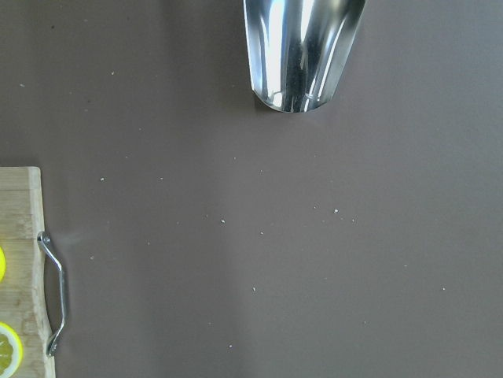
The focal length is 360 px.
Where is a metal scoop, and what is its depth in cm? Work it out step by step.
Pixel: (299, 39)
Edges: (248, 56), (347, 56)
Size in pixels = 347 − 248 = 99 px
Real size ≈ 8.0 cm
Distance from the camera = focal length × real size / size in pixels = 360 × 8.0 / 99 = 29.1 cm
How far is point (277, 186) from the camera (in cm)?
32.9
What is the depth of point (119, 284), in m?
0.343
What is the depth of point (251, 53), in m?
0.295
